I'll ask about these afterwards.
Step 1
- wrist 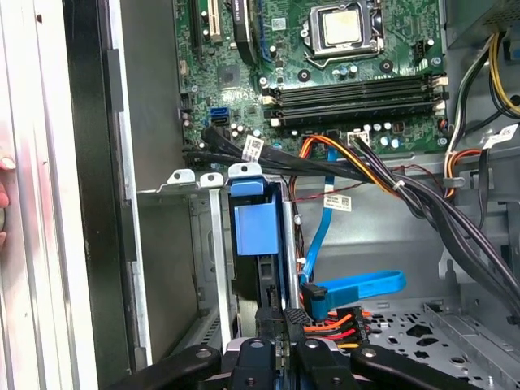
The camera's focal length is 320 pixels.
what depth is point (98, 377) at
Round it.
about 0.16 meters
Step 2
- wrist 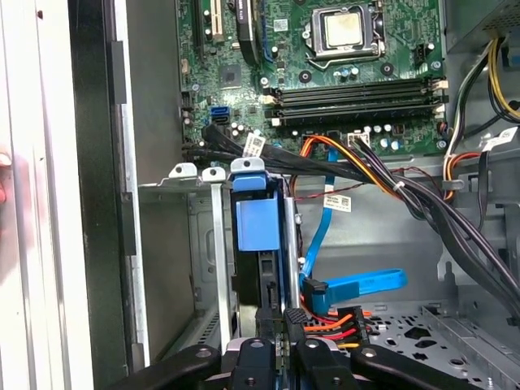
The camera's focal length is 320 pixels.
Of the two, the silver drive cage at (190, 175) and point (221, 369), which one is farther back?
the silver drive cage at (190, 175)
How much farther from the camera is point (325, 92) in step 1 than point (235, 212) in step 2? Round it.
0.13 meters
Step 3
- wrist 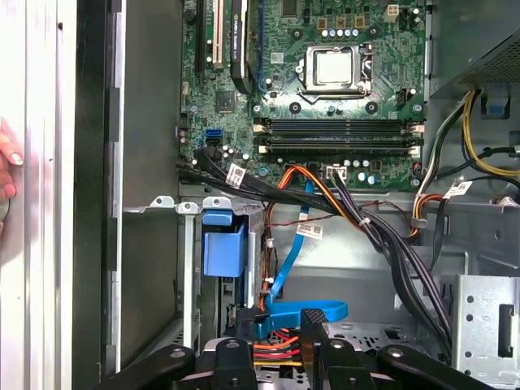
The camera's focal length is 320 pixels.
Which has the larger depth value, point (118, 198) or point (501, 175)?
point (501, 175)
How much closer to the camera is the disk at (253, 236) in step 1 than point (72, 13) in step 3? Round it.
0.21 meters
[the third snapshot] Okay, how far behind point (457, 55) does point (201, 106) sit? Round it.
about 0.07 meters
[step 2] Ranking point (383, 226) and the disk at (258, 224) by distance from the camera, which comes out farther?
point (383, 226)
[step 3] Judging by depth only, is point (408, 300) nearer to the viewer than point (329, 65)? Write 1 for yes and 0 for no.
1
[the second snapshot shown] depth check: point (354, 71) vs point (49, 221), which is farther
point (49, 221)
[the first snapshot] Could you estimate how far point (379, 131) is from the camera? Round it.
about 0.29 meters
